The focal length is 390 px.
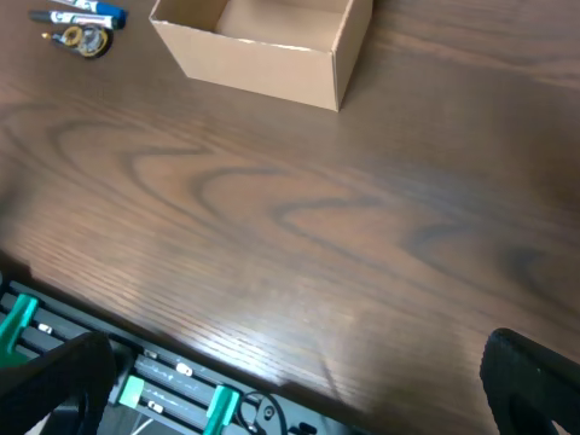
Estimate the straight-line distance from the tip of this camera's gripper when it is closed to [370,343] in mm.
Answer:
290

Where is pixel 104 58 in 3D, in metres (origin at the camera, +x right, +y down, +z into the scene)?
(-0.239, -0.205, 0.505)

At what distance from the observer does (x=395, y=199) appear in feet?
1.30

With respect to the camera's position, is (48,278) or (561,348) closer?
(561,348)

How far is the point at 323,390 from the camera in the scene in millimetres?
358

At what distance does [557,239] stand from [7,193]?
60.2 centimetres

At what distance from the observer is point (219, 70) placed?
0.43 metres

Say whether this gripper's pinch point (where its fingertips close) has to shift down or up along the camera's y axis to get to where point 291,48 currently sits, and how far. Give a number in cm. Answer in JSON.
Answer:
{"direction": "up", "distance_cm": 18.5}

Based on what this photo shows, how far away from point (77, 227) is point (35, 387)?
41.9 cm

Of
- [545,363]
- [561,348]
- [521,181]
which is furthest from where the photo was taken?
[521,181]

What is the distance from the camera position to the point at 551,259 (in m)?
0.36

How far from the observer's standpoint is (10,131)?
49.6 centimetres

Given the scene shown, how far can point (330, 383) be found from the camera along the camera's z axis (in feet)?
1.18

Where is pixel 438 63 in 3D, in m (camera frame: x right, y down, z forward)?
(0.165, -0.172, 0.433)

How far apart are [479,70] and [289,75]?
210mm

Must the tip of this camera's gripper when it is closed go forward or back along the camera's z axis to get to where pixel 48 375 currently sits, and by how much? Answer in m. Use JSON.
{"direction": "back", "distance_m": 0.020}

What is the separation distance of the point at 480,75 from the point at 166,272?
39.8 centimetres

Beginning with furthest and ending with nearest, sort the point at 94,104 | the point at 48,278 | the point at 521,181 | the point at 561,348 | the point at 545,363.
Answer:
the point at 94,104 → the point at 48,278 → the point at 521,181 → the point at 561,348 → the point at 545,363

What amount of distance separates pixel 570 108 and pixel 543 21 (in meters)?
0.11

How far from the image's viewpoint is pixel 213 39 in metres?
0.37

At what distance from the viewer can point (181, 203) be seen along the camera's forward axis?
432 mm

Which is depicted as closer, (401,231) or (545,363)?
(545,363)

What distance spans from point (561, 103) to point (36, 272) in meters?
0.59

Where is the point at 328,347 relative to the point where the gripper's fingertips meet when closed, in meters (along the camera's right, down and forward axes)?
(0.035, 0.088, 0.273)

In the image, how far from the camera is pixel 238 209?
420 mm

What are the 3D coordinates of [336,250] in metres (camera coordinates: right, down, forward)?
(0.047, 0.033, 0.392)
